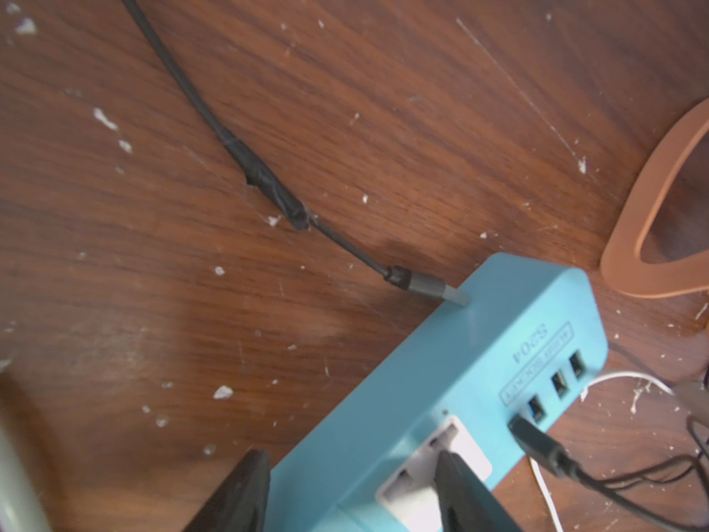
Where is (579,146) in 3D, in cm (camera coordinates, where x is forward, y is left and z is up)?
(14.9, -10.9, 5.4)

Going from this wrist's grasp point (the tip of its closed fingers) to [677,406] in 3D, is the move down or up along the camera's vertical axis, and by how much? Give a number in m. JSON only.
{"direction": "down", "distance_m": 0.044}

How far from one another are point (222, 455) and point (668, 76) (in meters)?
0.272

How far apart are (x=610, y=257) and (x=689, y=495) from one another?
269 millimetres

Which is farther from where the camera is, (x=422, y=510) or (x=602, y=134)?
(x=602, y=134)

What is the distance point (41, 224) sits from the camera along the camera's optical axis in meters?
0.070

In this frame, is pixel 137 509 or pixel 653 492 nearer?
pixel 137 509

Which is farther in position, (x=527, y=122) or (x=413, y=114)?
(x=527, y=122)

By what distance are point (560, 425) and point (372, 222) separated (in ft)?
0.523

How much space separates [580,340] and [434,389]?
5.6 cm

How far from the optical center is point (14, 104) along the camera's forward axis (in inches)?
2.60

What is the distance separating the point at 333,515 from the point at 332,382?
3.8cm

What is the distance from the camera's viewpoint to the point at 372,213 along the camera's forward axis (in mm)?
108

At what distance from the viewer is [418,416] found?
88 mm

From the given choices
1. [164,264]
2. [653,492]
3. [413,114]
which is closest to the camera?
[164,264]

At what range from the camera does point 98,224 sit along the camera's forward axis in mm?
75

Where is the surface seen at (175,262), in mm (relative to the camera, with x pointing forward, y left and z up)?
(83, 50, 1)

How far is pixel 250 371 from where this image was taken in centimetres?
9.6

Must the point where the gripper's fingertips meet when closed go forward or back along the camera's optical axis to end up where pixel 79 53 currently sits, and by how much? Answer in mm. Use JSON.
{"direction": "back", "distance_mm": 23}

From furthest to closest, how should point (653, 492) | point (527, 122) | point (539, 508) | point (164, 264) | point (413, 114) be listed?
point (653, 492), point (539, 508), point (527, 122), point (413, 114), point (164, 264)

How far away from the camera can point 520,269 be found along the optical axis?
0.110m

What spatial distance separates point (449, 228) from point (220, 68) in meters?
0.094

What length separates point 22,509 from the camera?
0.229 ft

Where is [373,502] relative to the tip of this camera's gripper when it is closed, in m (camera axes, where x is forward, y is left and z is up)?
(-0.009, -0.007, -0.011)

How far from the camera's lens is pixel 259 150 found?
3.51 inches

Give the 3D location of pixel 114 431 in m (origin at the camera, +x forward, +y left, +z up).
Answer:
(0.081, 0.068, -0.044)

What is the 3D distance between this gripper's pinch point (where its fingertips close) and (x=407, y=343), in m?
0.040
